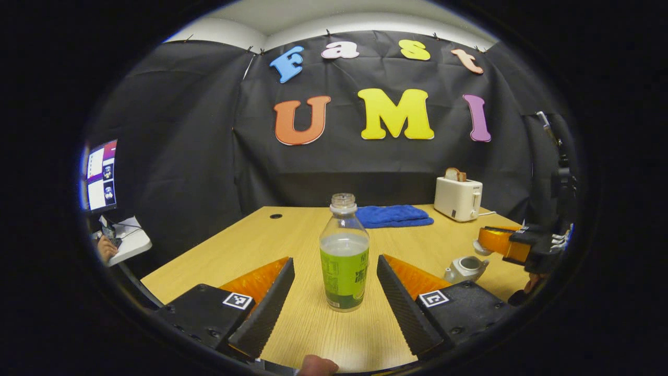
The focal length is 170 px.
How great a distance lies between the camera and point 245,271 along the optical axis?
262mm

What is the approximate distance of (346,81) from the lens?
2.020 ft

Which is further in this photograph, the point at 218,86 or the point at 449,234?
the point at 218,86

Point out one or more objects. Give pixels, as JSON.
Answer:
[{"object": "worktop", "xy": [291, 324]}, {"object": "lid", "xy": [481, 251]}]

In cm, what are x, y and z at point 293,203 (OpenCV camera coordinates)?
(-18.1, 6.5, 73.3)

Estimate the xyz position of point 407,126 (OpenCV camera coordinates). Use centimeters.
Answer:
(30.9, -30.8, 60.5)

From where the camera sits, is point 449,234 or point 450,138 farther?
point 450,138

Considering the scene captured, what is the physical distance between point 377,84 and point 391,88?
6.4 centimetres

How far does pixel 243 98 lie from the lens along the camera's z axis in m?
0.702

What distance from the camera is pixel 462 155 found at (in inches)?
23.05

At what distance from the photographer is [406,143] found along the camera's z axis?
0.616 metres

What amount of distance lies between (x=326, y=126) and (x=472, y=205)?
2.143ft

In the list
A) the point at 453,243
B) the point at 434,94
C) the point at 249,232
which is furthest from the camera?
the point at 434,94

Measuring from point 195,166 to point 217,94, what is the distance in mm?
461

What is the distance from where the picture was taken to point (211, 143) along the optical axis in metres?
0.617

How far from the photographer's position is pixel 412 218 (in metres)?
0.483

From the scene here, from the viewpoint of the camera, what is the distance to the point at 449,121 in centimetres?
57.1

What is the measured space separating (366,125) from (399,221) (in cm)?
44.7
